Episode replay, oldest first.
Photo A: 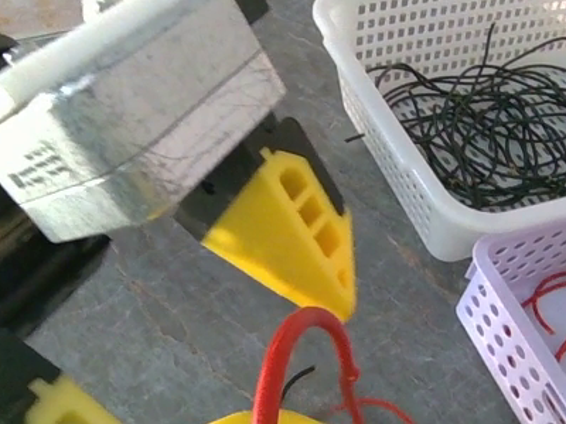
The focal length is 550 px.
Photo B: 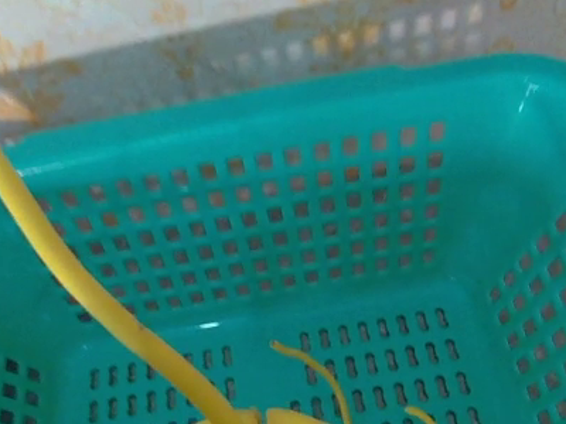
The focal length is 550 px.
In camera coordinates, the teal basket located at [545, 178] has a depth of 19 cm.
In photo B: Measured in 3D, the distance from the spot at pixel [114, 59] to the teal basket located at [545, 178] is 17 cm.
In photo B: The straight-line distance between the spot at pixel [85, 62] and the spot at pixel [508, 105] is 17 cm.
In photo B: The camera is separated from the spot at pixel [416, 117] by 20 cm.
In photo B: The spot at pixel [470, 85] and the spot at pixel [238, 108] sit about 8 cm from each other.
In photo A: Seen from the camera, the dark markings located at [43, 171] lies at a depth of 11 cm.
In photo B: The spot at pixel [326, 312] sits 25 cm from the camera.
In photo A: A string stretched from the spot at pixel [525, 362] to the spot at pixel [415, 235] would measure 14 cm.
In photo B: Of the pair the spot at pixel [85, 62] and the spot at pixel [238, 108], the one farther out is the spot at pixel [85, 62].
